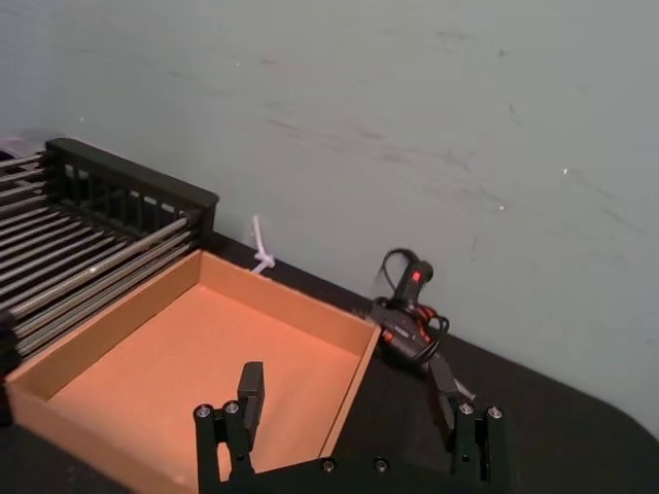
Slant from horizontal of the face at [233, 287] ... 87°
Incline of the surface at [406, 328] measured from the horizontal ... 28°
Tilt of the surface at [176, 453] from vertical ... 89°
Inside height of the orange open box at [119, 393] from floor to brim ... 38mm
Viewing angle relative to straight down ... 61°
